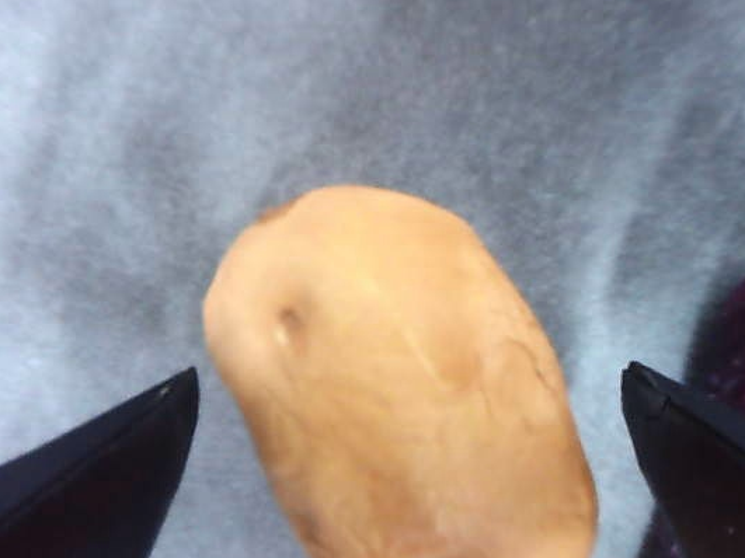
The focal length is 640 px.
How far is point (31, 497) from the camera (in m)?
0.08
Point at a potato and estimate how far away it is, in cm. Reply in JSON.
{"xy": [390, 369], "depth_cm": 10.2}
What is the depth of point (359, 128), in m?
0.15
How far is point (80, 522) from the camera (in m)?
0.09
